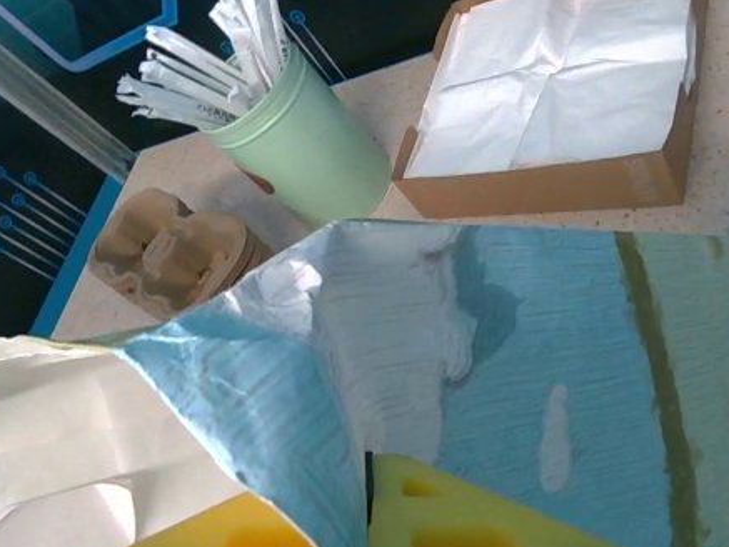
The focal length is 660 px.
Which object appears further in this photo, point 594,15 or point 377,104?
point 377,104

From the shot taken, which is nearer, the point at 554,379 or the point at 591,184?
the point at 554,379

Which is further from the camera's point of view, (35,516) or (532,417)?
(35,516)

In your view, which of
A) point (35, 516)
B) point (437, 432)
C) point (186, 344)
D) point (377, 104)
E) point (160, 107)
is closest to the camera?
point (186, 344)

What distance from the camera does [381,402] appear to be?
0.112 metres

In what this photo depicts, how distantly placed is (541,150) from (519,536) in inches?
16.45

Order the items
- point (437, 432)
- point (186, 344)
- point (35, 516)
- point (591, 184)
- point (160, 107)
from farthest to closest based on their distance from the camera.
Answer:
point (160, 107) → point (591, 184) → point (35, 516) → point (437, 432) → point (186, 344)

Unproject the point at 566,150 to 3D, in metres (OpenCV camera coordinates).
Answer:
(0.138, -0.084, 0.445)

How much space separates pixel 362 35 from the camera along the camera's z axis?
0.708 metres

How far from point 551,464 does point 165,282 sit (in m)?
0.502

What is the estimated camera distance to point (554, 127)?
46.1 centimetres

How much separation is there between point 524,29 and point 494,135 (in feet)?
0.356

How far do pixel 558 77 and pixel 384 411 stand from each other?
438mm

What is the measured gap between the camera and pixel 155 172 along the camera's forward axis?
2.937 ft

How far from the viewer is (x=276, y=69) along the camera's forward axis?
0.496m

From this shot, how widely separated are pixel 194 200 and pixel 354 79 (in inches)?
9.61

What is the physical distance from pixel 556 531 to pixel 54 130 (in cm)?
100.5

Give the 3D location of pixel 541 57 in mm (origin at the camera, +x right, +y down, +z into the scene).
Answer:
(141, -172, 513)

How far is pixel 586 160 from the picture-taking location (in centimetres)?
42.4

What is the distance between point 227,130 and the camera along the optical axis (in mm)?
508

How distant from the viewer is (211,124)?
52.5cm

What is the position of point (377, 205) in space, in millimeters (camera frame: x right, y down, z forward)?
(12, -63, 602)

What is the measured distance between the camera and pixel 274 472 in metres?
0.067
